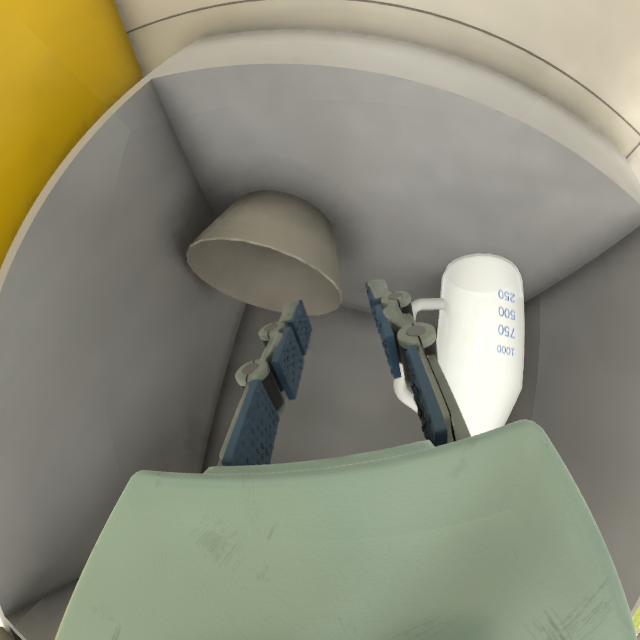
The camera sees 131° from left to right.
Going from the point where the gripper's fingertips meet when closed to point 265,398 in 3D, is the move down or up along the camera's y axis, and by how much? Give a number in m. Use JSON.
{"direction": "down", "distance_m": 0.033}

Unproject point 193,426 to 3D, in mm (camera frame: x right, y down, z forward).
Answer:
(-189, 159, 368)

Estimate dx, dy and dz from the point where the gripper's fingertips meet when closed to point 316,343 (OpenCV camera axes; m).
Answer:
(-0.017, 0.041, 0.317)

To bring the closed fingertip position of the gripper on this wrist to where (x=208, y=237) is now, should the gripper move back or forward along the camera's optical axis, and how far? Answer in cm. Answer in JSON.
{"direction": "forward", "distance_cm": 4.2}

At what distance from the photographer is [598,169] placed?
107 mm

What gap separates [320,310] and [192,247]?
0.528 ft

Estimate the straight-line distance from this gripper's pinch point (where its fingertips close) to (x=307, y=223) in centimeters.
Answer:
11.1

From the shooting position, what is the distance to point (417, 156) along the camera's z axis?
17.2 cm

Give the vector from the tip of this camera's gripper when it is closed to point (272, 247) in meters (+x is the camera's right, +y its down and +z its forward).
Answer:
(-0.047, -0.055, 0.034)

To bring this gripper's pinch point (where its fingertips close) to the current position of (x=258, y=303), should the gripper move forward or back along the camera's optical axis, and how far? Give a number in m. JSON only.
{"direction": "forward", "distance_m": 0.190}

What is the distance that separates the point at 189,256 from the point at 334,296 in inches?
6.25

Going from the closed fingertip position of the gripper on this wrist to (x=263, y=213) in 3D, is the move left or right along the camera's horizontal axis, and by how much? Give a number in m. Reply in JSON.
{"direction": "left", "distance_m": 0.059}

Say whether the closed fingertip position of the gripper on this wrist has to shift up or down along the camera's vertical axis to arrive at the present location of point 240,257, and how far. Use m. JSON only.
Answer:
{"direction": "up", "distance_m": 0.079}

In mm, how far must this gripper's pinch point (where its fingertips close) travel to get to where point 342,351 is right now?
319

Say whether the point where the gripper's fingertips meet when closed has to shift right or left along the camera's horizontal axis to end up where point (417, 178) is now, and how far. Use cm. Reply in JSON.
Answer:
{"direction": "right", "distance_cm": 6.6}

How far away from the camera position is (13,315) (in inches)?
3.45

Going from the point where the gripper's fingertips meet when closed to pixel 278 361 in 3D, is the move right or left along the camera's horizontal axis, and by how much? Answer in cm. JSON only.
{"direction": "left", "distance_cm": 2.9}

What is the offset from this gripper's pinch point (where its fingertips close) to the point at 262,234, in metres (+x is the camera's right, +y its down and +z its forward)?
(-0.056, -0.067, 0.039)

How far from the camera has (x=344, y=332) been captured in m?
0.49

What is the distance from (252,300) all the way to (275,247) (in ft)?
0.54
